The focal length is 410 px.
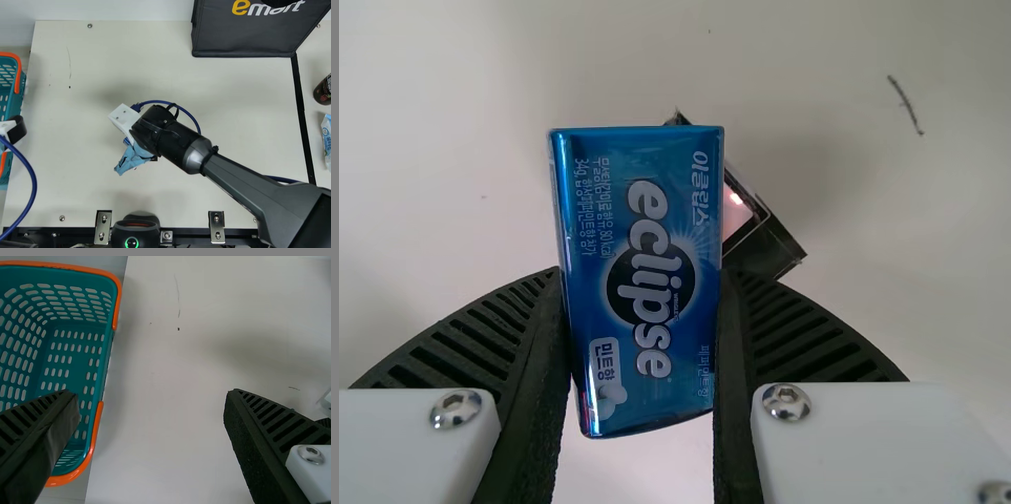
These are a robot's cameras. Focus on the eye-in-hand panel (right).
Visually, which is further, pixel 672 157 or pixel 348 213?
pixel 348 213

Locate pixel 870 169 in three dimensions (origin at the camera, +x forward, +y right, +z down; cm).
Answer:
(14.1, 6.7, -2.8)

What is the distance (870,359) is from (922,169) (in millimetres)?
92

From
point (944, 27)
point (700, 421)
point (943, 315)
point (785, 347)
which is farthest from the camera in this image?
point (700, 421)

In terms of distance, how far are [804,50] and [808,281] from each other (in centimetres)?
8.0

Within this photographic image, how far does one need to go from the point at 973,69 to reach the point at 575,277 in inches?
5.48

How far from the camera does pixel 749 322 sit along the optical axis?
9.3cm

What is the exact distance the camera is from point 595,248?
9.2 cm

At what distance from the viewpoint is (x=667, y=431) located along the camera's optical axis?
0.595 ft

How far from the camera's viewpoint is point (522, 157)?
148 millimetres

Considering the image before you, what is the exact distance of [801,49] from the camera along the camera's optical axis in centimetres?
13.2

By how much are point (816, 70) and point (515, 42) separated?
101 mm

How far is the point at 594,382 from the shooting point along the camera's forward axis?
0.326 ft

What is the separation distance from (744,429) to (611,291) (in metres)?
0.044

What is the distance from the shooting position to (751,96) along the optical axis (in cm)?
13.7

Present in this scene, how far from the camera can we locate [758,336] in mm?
88

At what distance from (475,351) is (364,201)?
118 mm

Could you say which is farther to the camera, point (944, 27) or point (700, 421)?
point (700, 421)

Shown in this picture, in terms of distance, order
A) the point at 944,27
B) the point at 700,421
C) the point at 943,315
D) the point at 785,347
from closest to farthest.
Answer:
the point at 785,347
the point at 944,27
the point at 943,315
the point at 700,421

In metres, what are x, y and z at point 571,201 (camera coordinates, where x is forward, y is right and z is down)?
(0.089, -0.022, -0.011)

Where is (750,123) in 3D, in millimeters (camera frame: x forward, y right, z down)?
(140, 25, -43)

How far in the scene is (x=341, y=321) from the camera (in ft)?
0.577

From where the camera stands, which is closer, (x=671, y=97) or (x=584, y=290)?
(x=584, y=290)
